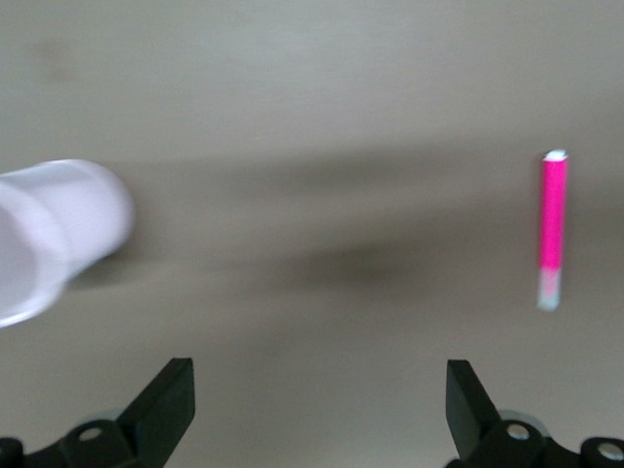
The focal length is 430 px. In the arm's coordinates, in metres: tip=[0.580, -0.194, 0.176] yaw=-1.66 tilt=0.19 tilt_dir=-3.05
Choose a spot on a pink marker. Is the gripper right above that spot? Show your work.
Pink marker: at (555, 158)
Where the gripper would land: (326, 227)
Error right in the image ≈ 0.174 m
Error up in the image ≈ 0.049 m
Image right, in the arm's axes = (cos(yaw), sin(yaw)) = (cos(-1.66), sin(-1.66)) = (-0.089, -0.996)
Image up, in the arm's axes = (-sin(yaw), cos(yaw)) = (0.996, -0.089)
Move = error right · image right + error up · image up = 0.174 · (-0.089, -0.996) + 0.049 · (0.996, -0.089) = (0.033, -0.178) m
Target = tip + move = (0.580, -0.194) + (0.033, -0.178) = (0.613, -0.372) m
Length of the move = √(0.033² + (-0.178)²) = 0.181 m
Lined up (within 0.02 m)? 0.181 ≥ 0.02, so no
